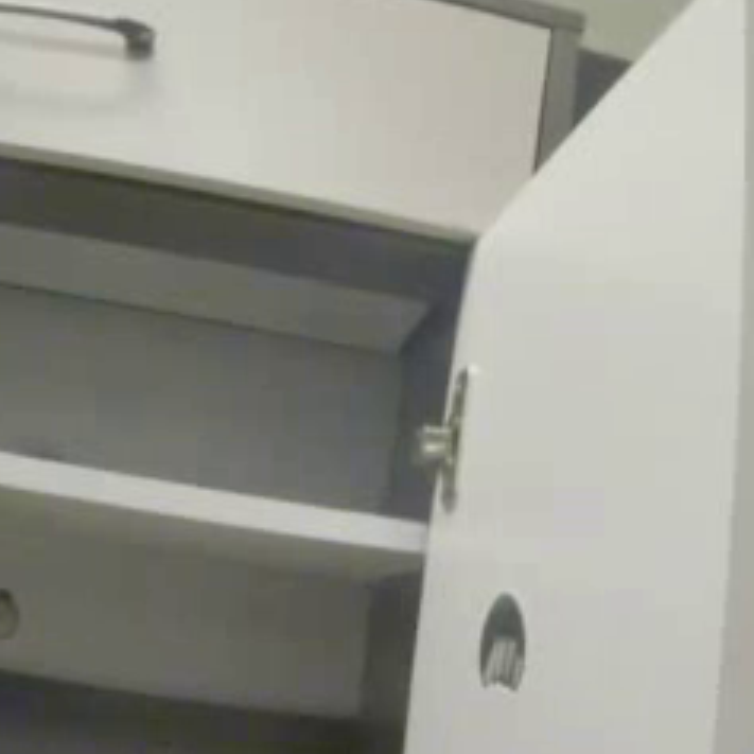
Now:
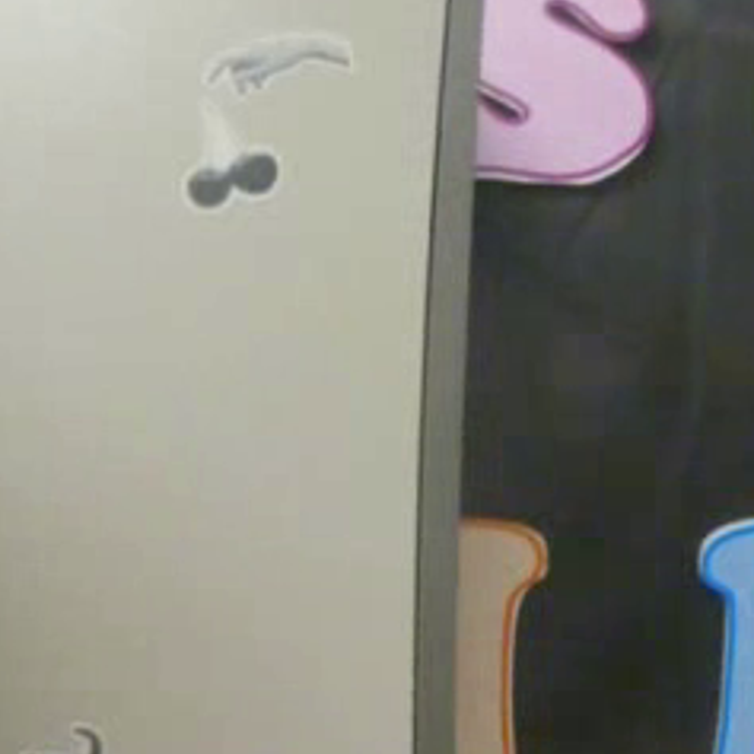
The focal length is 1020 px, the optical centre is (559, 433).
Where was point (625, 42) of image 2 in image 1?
hidden
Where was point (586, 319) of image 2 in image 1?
hidden
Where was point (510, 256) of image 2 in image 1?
hidden
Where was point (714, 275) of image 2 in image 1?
hidden
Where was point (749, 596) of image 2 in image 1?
out of view
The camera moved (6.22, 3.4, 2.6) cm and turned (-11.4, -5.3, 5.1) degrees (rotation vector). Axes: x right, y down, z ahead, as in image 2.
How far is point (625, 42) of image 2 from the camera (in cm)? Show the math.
Match in image 1: hidden, so can't triangulate
Depth ~ 78.2 cm
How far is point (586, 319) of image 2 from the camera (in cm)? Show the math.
Match in image 1: hidden, so can't triangulate
Depth ~ 77.1 cm
